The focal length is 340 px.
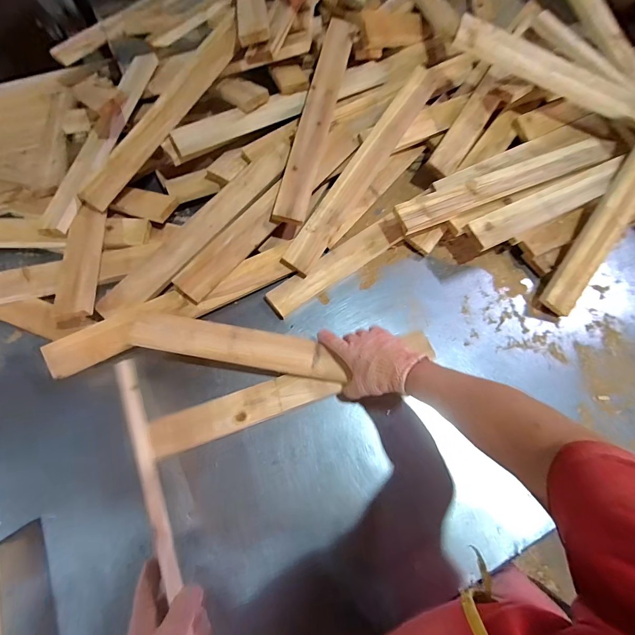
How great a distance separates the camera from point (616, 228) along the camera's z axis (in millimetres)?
682

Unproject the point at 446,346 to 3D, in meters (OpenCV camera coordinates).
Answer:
(0.246, 0.056, 0.648)

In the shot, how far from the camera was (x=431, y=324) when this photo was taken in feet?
2.187

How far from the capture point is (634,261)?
2.415ft

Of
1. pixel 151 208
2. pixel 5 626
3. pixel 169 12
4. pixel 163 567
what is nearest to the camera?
pixel 163 567

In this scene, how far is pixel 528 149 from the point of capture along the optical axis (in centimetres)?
78.7

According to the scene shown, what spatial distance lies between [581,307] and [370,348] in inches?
19.10

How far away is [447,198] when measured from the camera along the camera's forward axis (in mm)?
695

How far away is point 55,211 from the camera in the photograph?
66.7 cm

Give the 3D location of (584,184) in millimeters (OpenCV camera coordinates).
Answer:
(558, -278, 708)

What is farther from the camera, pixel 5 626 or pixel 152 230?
pixel 152 230

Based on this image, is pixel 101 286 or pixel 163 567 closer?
pixel 163 567

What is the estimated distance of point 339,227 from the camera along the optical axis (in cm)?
69.2

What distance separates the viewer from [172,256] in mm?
642

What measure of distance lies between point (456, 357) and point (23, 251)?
0.902 m

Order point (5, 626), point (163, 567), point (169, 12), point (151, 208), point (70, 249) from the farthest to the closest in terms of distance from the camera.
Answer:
1. point (169, 12)
2. point (151, 208)
3. point (70, 249)
4. point (5, 626)
5. point (163, 567)

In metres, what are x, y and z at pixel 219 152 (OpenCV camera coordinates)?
(-0.218, -0.367, 0.757)

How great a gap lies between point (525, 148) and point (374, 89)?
1.228ft

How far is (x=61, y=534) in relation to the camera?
517 millimetres

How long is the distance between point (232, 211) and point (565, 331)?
0.697m

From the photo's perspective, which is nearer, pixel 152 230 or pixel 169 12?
pixel 152 230

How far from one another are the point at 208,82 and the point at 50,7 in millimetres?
1563

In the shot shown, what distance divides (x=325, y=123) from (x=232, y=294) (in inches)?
15.77
